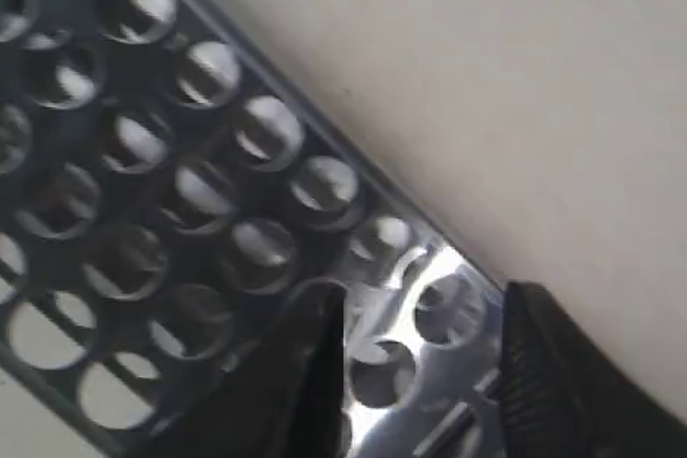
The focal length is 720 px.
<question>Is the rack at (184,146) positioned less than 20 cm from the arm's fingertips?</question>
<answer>Yes</answer>
